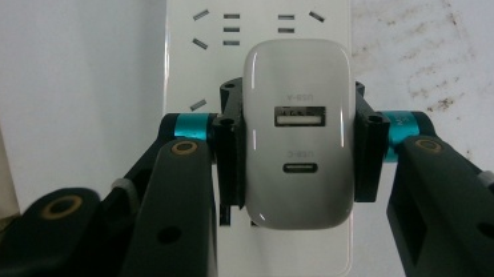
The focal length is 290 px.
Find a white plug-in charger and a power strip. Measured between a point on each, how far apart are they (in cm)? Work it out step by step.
White plug-in charger: pixel (298, 88), depth: about 9.0 cm
Power strip: pixel (245, 0), depth: about 13.4 cm
Offset in the image plane: about 4.9 cm
Depth offset = 13.4 - 9.0 = 4.4 cm
Straight-line distance = sqrt(offset in the image plane^2 + depth offset^2) = sqrt(4.9^2 + 4.4^2) = 6.6 cm
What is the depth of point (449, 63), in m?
0.16
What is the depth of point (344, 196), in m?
0.09
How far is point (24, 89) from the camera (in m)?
0.16
